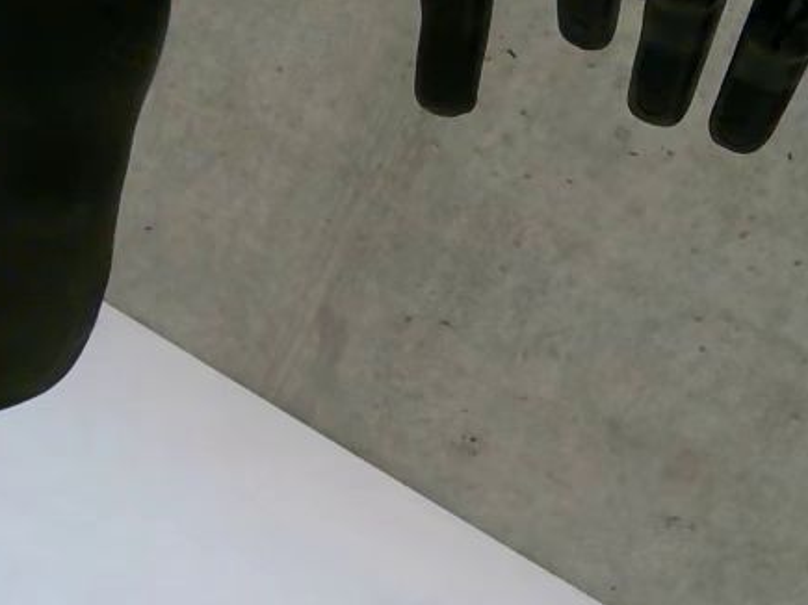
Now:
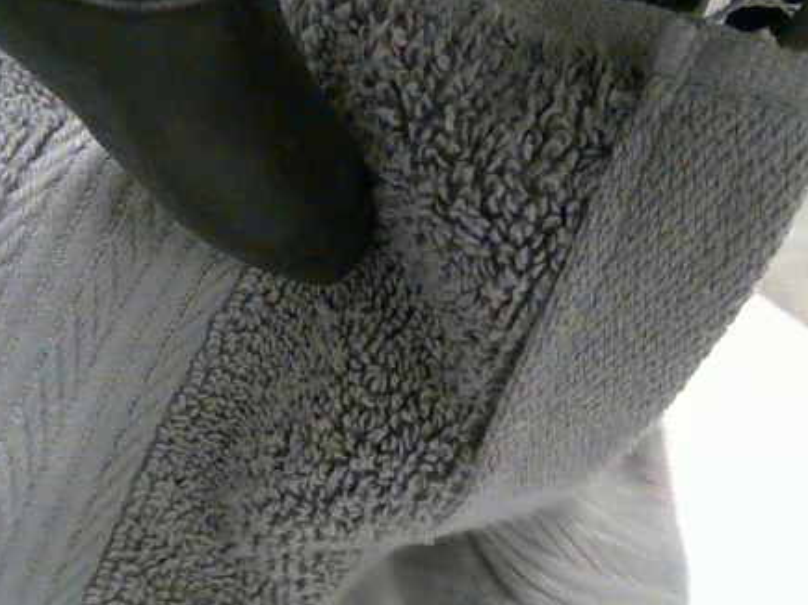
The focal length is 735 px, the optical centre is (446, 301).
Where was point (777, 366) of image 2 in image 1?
out of view
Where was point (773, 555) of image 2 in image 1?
out of view
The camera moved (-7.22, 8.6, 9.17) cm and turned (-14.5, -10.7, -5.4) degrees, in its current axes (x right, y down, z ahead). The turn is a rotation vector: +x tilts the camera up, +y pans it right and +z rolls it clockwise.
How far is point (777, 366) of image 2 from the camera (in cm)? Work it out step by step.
Match in image 1: out of view, so can't triangulate
Estimated depth ≈ 56.4 cm
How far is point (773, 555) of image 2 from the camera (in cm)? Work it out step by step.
Match in image 1: out of view, so can't triangulate
Estimated depth ≈ 46.1 cm
